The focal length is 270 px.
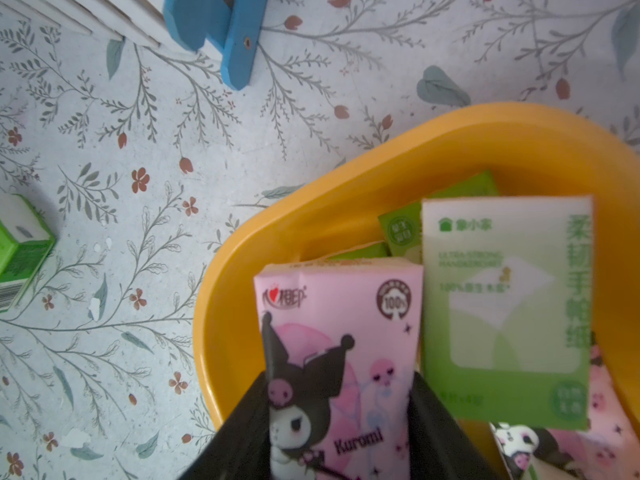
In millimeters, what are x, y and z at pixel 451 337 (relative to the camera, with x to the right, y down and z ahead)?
(45, 31, 88)

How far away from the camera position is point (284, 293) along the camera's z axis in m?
0.08

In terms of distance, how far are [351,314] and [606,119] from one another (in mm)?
160

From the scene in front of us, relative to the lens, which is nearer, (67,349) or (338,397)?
(338,397)

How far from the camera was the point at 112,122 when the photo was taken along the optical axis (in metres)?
0.21

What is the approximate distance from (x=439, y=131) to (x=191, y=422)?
22.7 centimetres

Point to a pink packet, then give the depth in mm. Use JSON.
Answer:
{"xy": [332, 353], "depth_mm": 78}

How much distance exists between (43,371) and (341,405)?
0.28 meters

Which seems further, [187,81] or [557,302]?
[187,81]

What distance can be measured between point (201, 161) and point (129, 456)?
0.21 m

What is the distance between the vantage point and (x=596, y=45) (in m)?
0.12

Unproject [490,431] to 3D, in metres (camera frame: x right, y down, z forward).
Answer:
(0.085, 0.088, 0.128)

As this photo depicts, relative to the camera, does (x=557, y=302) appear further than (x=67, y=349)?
No

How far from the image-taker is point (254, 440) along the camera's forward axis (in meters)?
0.07

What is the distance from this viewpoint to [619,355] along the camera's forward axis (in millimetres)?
101

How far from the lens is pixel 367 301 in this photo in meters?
0.08

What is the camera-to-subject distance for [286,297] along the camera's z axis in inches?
3.15

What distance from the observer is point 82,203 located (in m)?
0.22
